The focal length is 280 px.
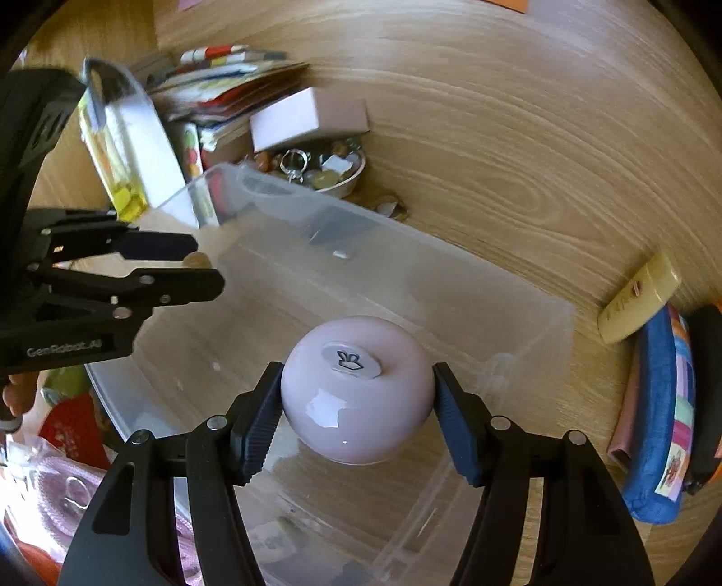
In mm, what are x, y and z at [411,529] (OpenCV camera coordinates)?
(31, 127, 115)

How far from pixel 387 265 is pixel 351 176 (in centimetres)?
9.0

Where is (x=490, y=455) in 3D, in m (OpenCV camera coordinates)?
(0.038, 0.043, 0.064)

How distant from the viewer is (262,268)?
21.5cm

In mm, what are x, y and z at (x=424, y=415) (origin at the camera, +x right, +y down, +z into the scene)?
(25, 41, 94)

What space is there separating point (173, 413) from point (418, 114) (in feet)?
0.94

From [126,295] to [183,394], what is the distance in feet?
0.33

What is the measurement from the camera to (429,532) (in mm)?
114

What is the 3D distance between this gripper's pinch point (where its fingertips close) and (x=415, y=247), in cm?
7.0

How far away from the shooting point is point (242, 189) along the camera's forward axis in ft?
0.65

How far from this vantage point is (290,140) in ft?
0.60

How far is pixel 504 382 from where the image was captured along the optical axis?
146 millimetres

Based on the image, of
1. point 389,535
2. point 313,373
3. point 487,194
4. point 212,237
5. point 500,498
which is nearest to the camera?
point 500,498

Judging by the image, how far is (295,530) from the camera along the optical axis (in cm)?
11.4

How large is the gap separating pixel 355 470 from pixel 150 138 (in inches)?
12.35

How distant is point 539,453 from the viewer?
6.1 cm

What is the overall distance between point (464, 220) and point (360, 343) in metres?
0.19

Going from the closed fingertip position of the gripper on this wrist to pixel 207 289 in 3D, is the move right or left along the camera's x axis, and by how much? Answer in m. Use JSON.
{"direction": "left", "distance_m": 0.079}

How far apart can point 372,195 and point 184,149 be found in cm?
18.5

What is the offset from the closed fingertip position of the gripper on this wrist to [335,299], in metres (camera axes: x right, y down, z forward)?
(-0.016, -0.038, 0.071)

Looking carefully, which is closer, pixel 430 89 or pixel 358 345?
pixel 358 345

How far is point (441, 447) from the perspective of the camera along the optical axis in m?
0.14

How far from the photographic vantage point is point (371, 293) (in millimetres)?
191

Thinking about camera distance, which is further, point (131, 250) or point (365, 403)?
point (131, 250)

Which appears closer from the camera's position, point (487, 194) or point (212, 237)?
point (487, 194)

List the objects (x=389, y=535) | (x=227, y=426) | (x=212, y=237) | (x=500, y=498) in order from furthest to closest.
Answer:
(x=212, y=237)
(x=389, y=535)
(x=227, y=426)
(x=500, y=498)

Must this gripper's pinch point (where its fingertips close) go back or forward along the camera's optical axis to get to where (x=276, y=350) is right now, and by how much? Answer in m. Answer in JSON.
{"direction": "forward", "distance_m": 0.048}
